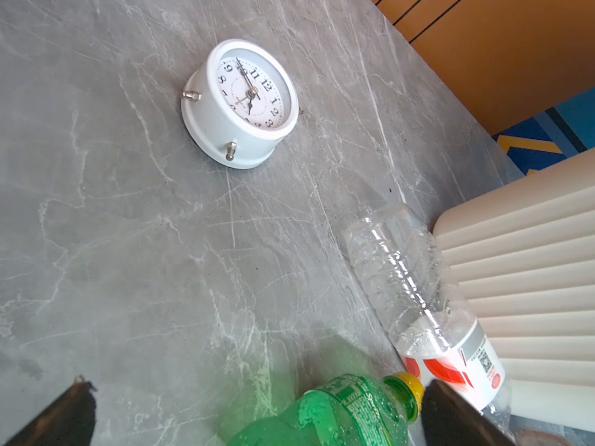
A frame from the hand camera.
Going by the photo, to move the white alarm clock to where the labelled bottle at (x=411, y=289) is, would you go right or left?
right

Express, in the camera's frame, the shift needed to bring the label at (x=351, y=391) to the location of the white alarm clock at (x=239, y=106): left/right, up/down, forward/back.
left 0.075 m / up 0.183 m / forward 0.031 m

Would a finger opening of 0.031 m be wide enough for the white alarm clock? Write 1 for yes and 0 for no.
0

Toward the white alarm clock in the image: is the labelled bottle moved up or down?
up

